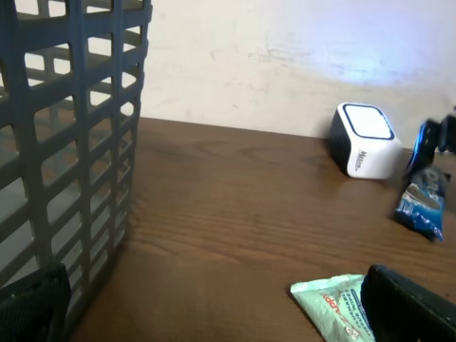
Input: From this camera angle, which side of the green packet at (x=329, y=297) should you avoid searching to find the blue packet at (x=419, y=210): right or left?
Output: left
Input: If we want the blue packet at (x=419, y=210) and the green packet at (x=329, y=297) less likely to touch, which way should the blue packet at (x=419, y=210) be nudged sideways in the picture, left or right?
Output: right
Input: If this image loads line by line from the top down, which of the blue packet at (x=419, y=210) or the white barcode scanner appears on screen first?
Output: the white barcode scanner
Input: A person stands in front of the camera, facing it. Which of their hands, left or right, is nearer to the white barcode scanner?
Output: left
Input: If objects in the photo were listed from top to bottom, which of the green packet at (x=329, y=297) or the white barcode scanner would come earlier?
Output: the white barcode scanner
